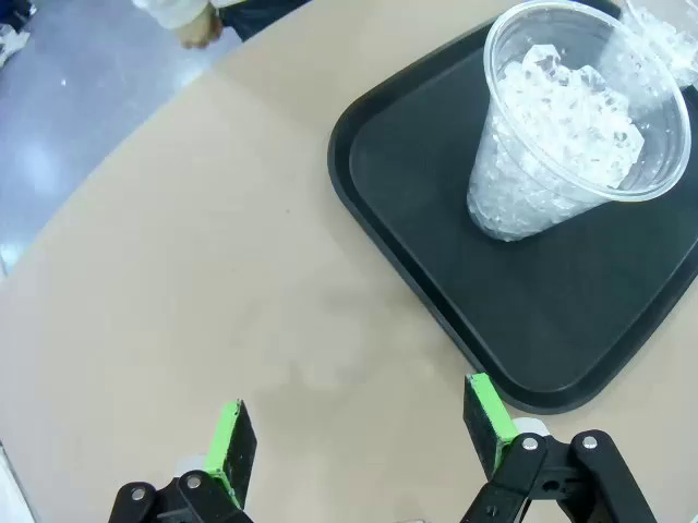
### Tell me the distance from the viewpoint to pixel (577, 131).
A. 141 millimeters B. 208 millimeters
A

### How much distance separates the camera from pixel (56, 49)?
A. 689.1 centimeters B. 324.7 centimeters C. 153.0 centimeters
C

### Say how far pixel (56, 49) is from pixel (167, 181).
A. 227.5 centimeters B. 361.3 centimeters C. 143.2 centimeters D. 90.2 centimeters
A

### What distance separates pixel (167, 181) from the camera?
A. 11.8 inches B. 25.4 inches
A

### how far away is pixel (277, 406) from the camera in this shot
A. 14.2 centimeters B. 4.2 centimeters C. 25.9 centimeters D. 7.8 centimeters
C

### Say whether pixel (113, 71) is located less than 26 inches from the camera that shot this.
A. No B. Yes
A

